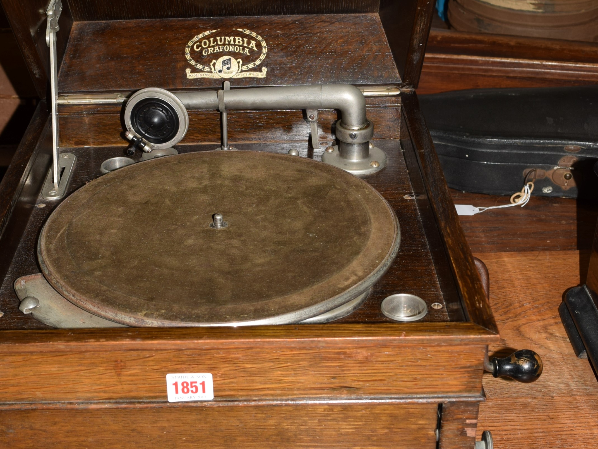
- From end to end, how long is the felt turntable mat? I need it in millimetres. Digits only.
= 288
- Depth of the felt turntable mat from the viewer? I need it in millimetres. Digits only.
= 1097
